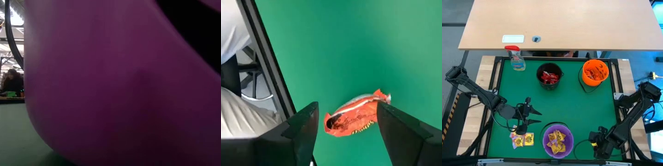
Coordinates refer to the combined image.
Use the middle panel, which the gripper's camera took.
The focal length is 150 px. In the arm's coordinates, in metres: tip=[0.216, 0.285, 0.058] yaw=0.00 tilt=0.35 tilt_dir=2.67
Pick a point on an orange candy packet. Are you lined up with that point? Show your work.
Orange candy packet: at (355, 118)
Where the gripper would land: (361, 89)
Gap right in the picture ~ -0.003 m
Gap up in the picture ~ -0.026 m
Picture right, in the arm's axes = (cos(yaw), sin(yaw)) = (cos(0.00), sin(0.00)) = (1.000, 0.000)
Picture up, in the arm's axes = (-sin(yaw), cos(yaw)) = (0.000, 1.000)
Move = gap right * picture right + gap up * picture up = -0.003 * (1.000, 0.000) + (-0.026) * (0.000, 1.000) = (-0.003, -0.026) m
Goal = tip + move = (0.216, 0.285) + (-0.003, -0.026) = (0.213, 0.259) m
Distance to move = sqrt((-0.003)**2 + (-0.026)**2) = 0.026 m
Lined up (within 0.02 m)? 0.026 >= 0.02, so no
